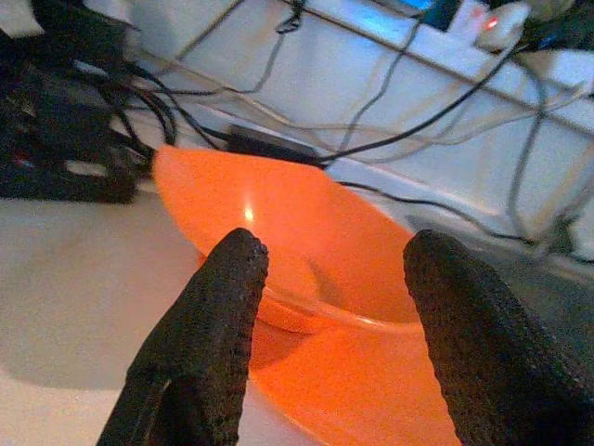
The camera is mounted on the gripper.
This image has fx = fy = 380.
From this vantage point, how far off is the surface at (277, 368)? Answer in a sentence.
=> It's roughly 201 millimeters from the lens.
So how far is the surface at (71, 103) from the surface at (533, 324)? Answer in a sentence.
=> That's roughly 289 millimeters.
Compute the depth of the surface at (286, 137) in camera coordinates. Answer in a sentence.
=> Its depth is about 550 millimeters.
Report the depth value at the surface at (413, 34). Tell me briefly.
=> Somewhere near 495 millimeters.
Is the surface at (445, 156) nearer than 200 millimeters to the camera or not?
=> No
